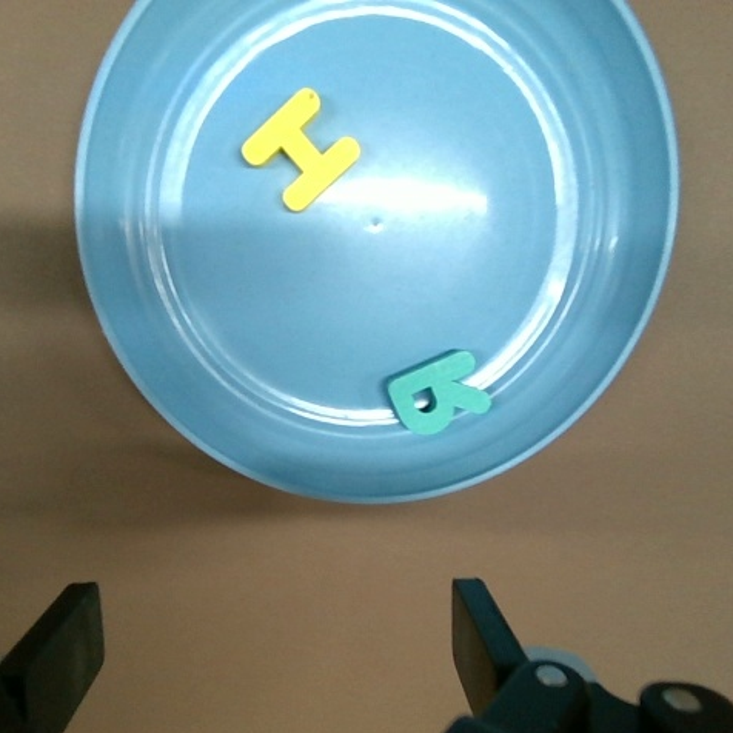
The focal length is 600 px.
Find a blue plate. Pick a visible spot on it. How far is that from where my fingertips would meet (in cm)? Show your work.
Where the fingertips would meet: pixel (278, 588), depth ≈ 16.4 cm
Blue plate: pixel (493, 237), depth ≈ 21.6 cm
Ahead = object depth - fingertip depth = 21.6 - 16.4 = 5.2 cm
Right of the fingertips ≈ 7.5 cm
Down from the fingertips ≈ -10.8 cm
Straight-line distance = sqrt(ahead^2 + right^2 + down^2) = sqrt(5.2^2 + 7.5^2 + (-10.8)^2) = 14.1 cm
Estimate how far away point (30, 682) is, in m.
0.113
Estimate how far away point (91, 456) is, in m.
0.230
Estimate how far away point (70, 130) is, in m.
0.202
